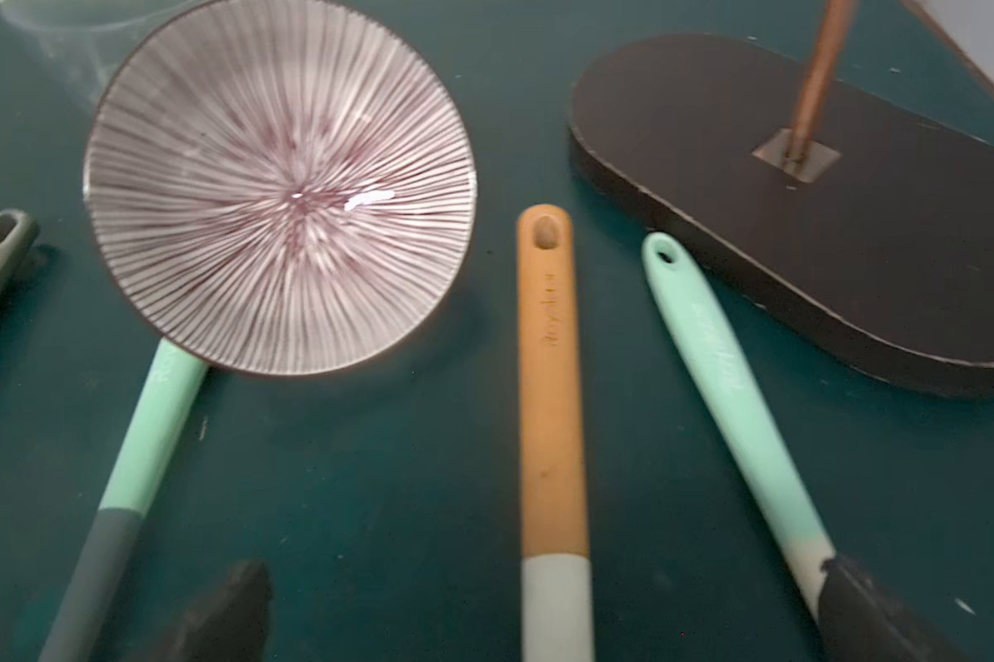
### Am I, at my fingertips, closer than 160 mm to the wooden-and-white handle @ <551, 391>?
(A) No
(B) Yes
B

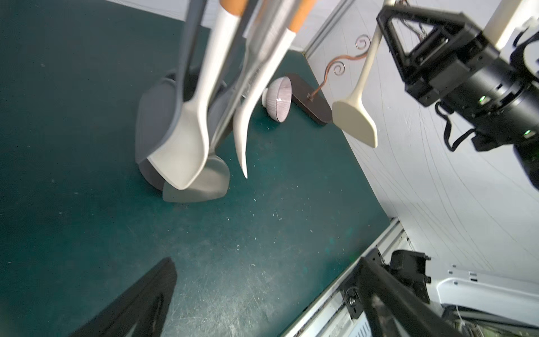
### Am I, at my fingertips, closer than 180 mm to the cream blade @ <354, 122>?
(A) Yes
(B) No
B

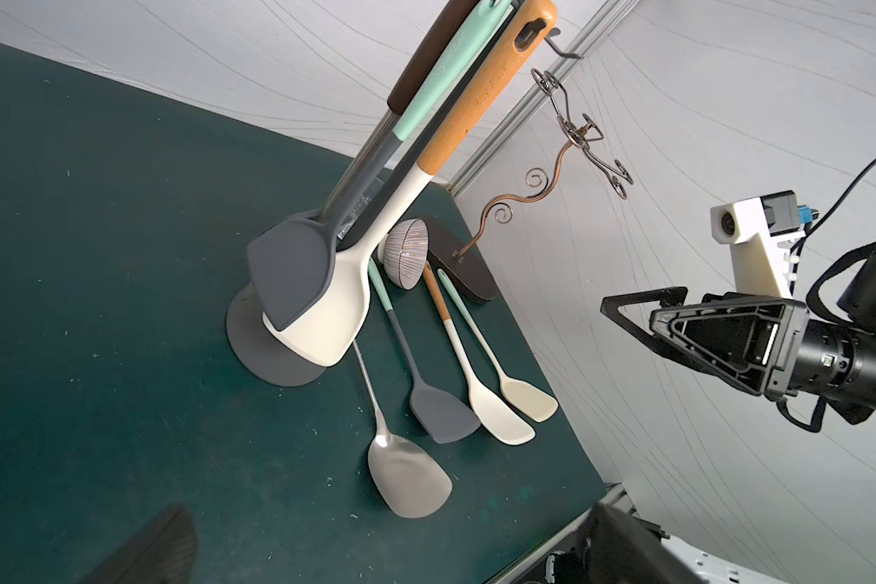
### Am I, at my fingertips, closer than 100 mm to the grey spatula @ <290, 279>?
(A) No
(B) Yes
A

